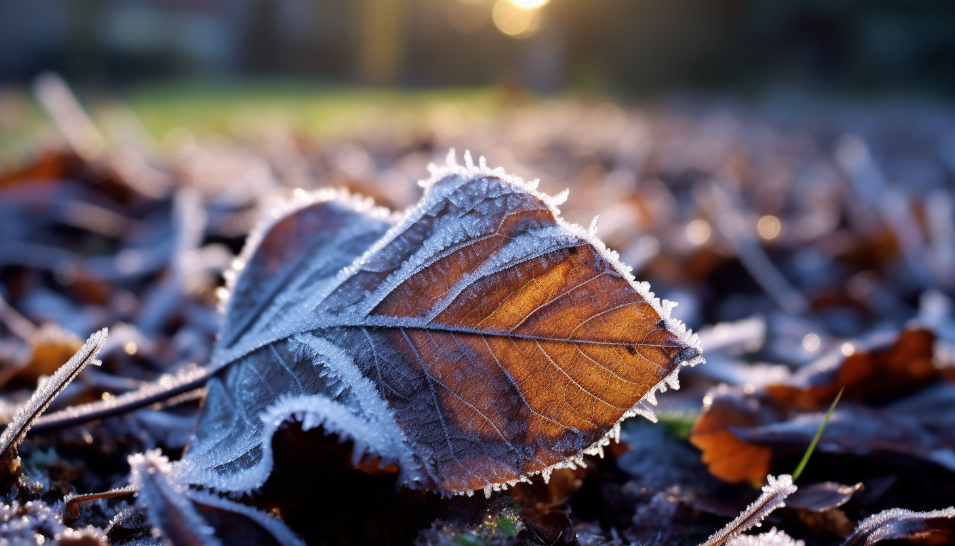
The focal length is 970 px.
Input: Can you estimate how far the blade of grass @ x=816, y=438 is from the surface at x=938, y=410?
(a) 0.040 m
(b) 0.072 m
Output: a
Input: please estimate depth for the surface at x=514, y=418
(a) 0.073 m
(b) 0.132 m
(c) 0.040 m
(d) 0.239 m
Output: b
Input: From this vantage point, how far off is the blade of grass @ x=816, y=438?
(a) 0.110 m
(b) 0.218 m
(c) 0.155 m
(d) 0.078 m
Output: c
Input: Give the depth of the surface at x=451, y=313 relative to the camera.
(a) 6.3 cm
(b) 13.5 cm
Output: b
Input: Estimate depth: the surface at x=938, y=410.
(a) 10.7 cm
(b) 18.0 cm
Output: b
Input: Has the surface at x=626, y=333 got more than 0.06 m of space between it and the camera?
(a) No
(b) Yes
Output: b
